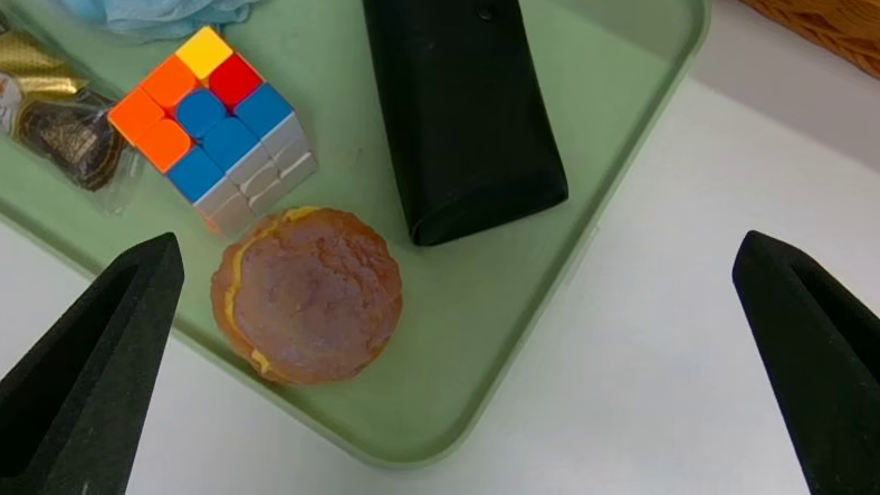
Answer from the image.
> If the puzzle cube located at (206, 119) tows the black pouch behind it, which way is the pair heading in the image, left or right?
left
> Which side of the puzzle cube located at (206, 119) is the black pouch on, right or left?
right
